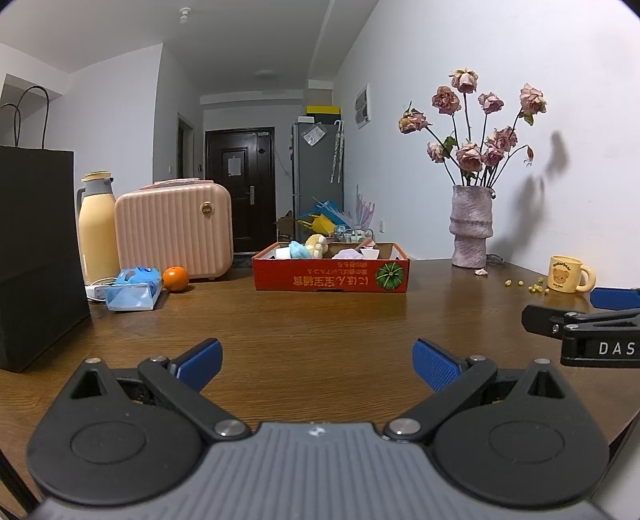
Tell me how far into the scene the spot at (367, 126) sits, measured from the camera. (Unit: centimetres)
234 centimetres.
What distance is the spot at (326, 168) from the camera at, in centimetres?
324 centimetres.
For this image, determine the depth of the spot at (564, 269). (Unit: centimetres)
54 centimetres.
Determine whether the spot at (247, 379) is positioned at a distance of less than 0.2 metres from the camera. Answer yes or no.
No.
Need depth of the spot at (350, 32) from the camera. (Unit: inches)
88 inches.
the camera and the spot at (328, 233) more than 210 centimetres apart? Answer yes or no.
Yes.
